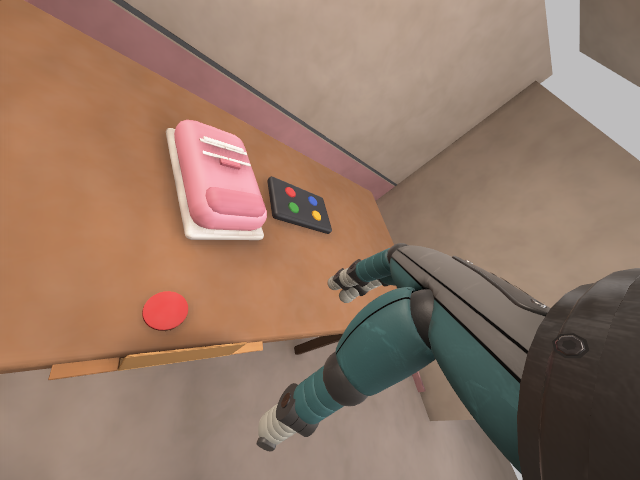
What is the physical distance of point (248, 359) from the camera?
3.826 feet

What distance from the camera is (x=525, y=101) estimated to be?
1.762 meters

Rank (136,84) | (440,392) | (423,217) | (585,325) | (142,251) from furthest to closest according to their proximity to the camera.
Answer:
(423,217) → (440,392) → (136,84) → (142,251) → (585,325)

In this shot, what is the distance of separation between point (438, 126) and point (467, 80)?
1.144 ft

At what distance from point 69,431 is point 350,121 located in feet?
6.693

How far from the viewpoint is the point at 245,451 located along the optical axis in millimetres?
974

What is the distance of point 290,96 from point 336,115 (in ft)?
1.162

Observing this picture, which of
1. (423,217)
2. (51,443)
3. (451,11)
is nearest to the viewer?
(51,443)

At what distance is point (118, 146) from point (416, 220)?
2226 millimetres

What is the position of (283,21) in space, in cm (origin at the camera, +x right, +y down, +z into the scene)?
(-18.2, -109.2, 114.7)

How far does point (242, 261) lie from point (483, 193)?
2.058 metres

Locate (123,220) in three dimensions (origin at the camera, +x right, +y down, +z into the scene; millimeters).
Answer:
(-328, -33, 383)

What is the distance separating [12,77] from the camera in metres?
0.381

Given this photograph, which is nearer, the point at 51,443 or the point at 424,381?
the point at 51,443

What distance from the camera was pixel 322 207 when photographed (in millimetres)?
780

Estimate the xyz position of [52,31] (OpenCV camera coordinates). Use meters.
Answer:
(-0.550, -0.428, 0.472)

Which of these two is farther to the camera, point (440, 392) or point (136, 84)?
point (440, 392)

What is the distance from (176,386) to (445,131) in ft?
8.175

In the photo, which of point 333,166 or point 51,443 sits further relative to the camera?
point 333,166

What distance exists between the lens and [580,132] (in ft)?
4.950

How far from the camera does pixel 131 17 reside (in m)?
1.027

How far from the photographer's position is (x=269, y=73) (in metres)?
1.327

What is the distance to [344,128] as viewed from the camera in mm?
1742
